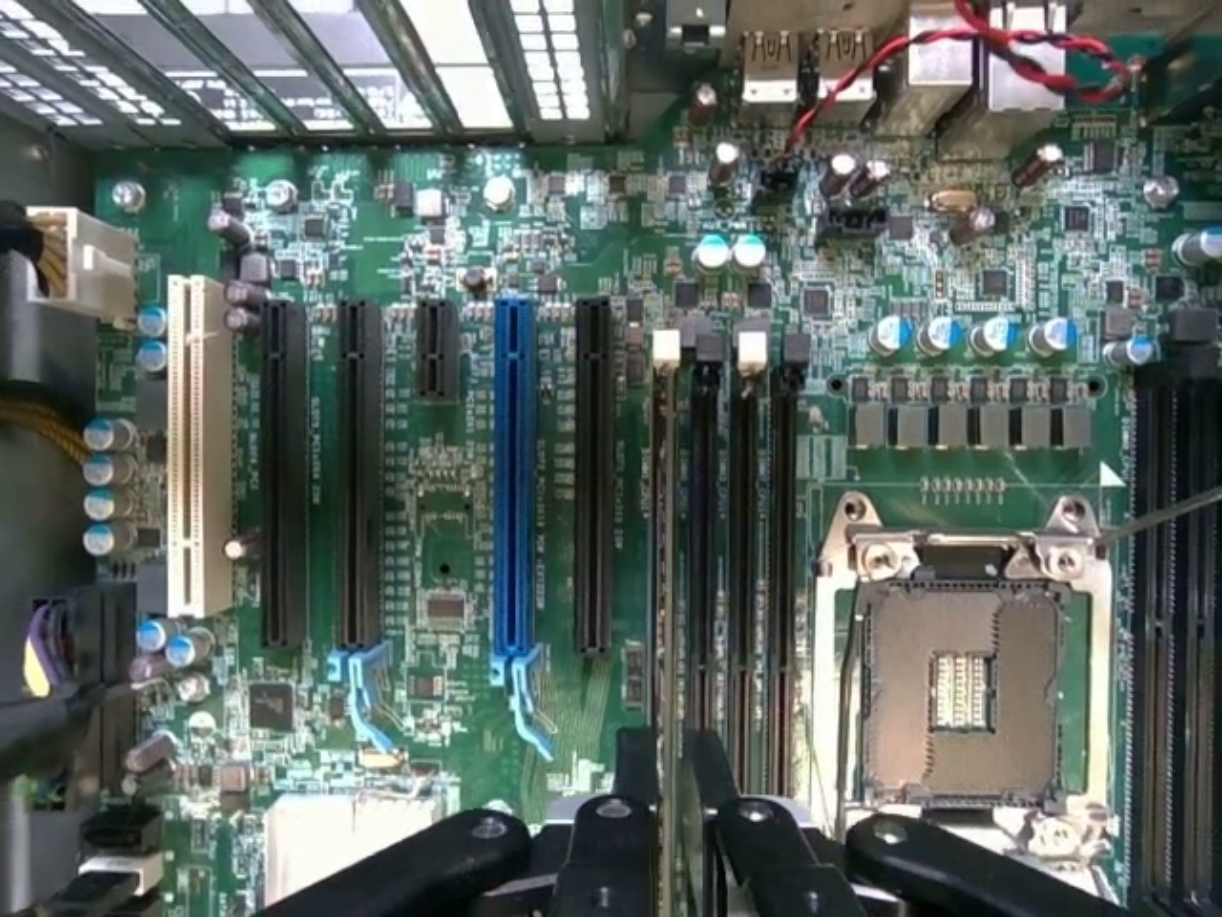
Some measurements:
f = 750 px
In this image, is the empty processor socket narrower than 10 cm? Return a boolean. True
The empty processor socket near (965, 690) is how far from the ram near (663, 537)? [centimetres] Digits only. 8.9
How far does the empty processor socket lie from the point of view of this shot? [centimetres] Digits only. 19.5
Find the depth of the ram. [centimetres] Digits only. 19.3
